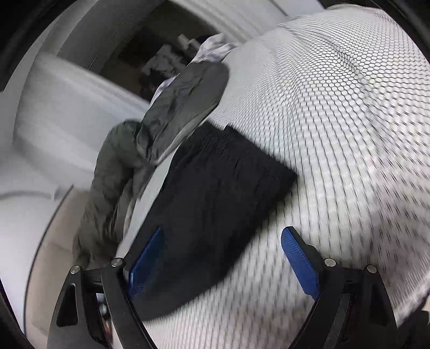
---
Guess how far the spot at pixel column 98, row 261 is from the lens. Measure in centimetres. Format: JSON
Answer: {"result_cm": 80.4}
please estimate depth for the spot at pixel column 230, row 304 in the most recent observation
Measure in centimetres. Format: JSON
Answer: {"result_cm": 12.2}
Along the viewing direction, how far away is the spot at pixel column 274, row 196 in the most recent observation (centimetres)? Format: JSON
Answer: {"result_cm": 13.2}
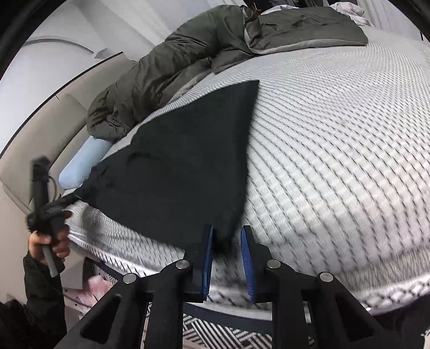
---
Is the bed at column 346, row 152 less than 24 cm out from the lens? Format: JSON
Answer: {"result": true}
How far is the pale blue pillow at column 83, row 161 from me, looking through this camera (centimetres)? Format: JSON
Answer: {"result_cm": 75.5}
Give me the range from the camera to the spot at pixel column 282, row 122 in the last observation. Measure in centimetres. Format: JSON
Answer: {"result_cm": 18.5}
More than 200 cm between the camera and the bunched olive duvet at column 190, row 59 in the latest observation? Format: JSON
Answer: {"result": false}
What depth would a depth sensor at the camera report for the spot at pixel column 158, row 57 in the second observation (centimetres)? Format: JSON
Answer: {"result_cm": 68.5}
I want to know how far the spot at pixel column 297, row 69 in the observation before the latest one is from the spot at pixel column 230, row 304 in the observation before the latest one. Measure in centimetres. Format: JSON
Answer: {"result_cm": 31.3}
